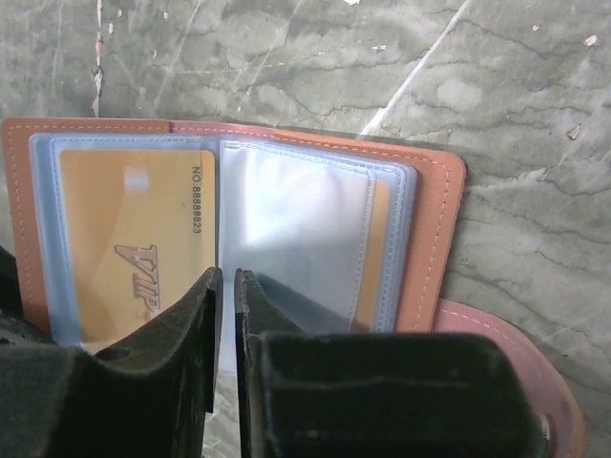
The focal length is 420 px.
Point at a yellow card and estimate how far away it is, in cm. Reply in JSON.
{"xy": [137, 191], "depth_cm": 14.1}
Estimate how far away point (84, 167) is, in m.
0.140
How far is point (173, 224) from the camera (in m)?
0.145
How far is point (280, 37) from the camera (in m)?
0.128
